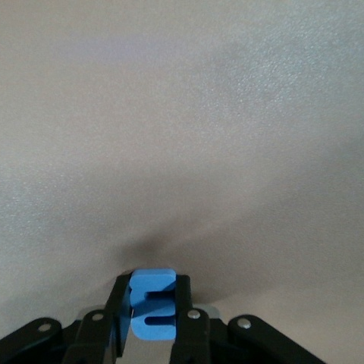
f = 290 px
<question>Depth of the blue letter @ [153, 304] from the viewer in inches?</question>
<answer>6 in</answer>
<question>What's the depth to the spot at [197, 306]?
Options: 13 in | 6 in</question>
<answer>6 in</answer>
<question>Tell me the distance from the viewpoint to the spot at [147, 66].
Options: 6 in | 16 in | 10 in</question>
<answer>6 in</answer>
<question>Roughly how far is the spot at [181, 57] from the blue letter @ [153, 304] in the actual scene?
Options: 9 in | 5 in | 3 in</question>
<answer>5 in</answer>
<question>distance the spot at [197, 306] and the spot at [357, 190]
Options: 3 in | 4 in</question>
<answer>4 in</answer>
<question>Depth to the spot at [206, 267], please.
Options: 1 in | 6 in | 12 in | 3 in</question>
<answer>6 in</answer>
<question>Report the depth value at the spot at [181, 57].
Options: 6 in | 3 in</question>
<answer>6 in</answer>
